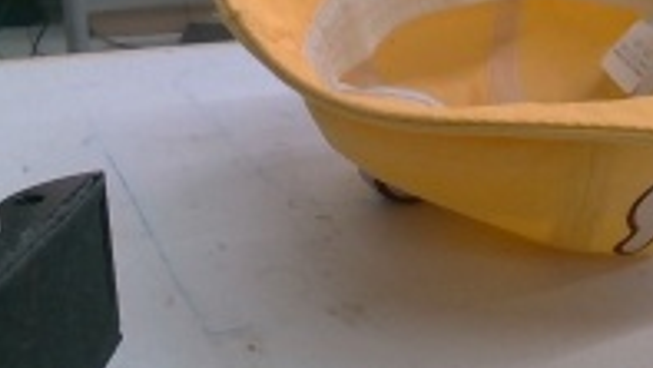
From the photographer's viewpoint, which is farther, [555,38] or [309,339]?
[555,38]

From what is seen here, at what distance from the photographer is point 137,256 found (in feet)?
0.77

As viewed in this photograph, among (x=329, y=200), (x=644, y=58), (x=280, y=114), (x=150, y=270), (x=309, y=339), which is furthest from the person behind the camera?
(x=280, y=114)

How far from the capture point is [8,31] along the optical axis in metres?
2.44

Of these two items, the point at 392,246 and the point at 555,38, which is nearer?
the point at 392,246

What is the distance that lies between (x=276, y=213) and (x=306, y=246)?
2.5 cm

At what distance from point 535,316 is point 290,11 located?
0.12 metres

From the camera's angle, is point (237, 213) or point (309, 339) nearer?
point (309, 339)

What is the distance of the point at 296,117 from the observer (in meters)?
0.35

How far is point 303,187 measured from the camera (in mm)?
286

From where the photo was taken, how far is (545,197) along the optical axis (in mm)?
209

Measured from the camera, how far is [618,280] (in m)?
0.24

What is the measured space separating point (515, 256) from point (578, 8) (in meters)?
0.13

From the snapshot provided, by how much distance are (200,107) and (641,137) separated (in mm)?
233

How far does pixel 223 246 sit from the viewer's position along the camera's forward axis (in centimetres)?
24.5

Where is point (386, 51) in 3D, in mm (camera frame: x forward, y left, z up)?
(290, -24, 53)

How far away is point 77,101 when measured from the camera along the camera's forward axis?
13.92 inches

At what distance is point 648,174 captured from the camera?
0.665 feet

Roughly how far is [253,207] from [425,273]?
0.233 ft

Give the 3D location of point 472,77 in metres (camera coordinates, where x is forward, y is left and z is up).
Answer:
(0.330, -0.067, 0.049)

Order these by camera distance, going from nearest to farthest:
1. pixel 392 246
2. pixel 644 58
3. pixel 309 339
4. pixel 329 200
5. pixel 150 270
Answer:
pixel 309 339 → pixel 150 270 → pixel 392 246 → pixel 329 200 → pixel 644 58

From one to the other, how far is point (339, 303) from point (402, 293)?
2.1 centimetres

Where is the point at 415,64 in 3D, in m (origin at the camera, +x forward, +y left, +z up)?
(0.310, -0.039, 0.051)
